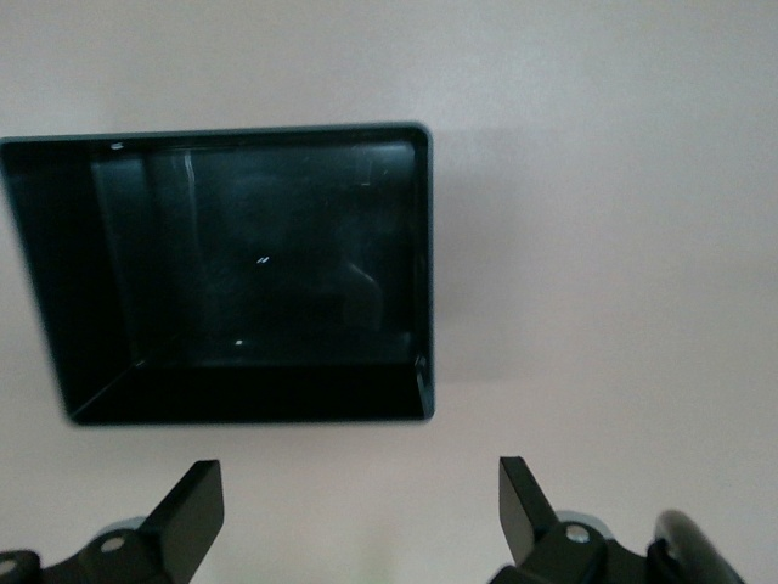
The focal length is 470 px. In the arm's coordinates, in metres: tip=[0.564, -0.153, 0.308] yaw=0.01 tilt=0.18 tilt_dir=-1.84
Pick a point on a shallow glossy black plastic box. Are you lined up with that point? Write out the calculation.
Shallow glossy black plastic box: pixel (227, 276)
Where the gripper would land: (393, 265)
Offset right in the picture ≈ -0.164 m
Offset up in the picture ≈ -0.010 m
Picture right, in the arm's axes = (cos(yaw), sin(yaw)) = (cos(0.01), sin(0.01)) = (1.000, 0.010)
Picture up, in the arm's axes = (-sin(yaw), cos(yaw)) = (-0.010, 1.000)
Move = offset right * picture right + offset up * picture up = -0.164 * (1.000, 0.010) + (-0.010) * (-0.010, 1.000) = (-0.164, -0.012) m
Goal = tip + move = (0.564, -0.153) + (-0.164, -0.012) = (0.400, -0.165) m
Length of the move = sqrt((-0.164)^2 + (-0.012)^2) = 0.164 m
Lined up (within 0.02 m)? 0.164 >= 0.02, so no
